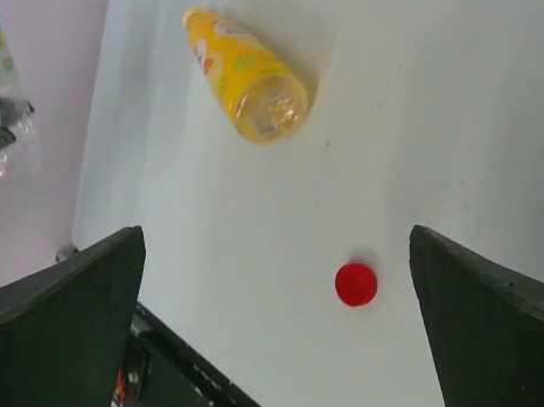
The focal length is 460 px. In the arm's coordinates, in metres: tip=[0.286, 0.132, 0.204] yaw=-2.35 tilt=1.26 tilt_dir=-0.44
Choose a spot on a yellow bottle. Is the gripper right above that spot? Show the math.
Yellow bottle: pixel (257, 90)
Where the gripper would land: (505, 256)
Error right in the picture: about -0.151 m
Error up in the picture: about 0.137 m
Picture right, in the arm's axes = (cos(yaw), sin(yaw)) = (cos(-2.35), sin(-2.35)) = (-0.703, -0.711)
Picture up, in the arm's axes = (-sin(yaw), cos(yaw)) = (0.711, -0.703)
Move = error right * picture right + error up * picture up = -0.151 * (-0.703, -0.711) + 0.137 * (0.711, -0.703) = (0.204, 0.011) m
Target = tip + move = (0.286, 0.132) + (0.204, 0.011) = (0.490, 0.143) m
Length of the move = sqrt(0.204^2 + 0.011^2) = 0.204 m
Lined up (within 0.02 m)? 0.204 >= 0.02, so no
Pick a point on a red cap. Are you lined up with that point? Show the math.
Red cap: pixel (356, 280)
Where the gripper would land: (505, 256)
Error right in the picture: about -0.110 m
Error up in the picture: about -0.012 m
Picture right, in the arm's axes = (cos(yaw), sin(yaw)) = (cos(-2.35), sin(-2.35)) = (-0.703, -0.711)
Picture up, in the arm's axes = (-sin(yaw), cos(yaw)) = (0.711, -0.703)
Move = error right * picture right + error up * picture up = -0.110 * (-0.703, -0.711) + (-0.012) * (0.711, -0.703) = (0.069, 0.087) m
Target = tip + move = (0.286, 0.132) + (0.069, 0.087) = (0.355, 0.219) m
Length of the move = sqrt(0.069^2 + 0.087^2) = 0.111 m
Lined up (within 0.02 m)? 0.111 >= 0.02, so no
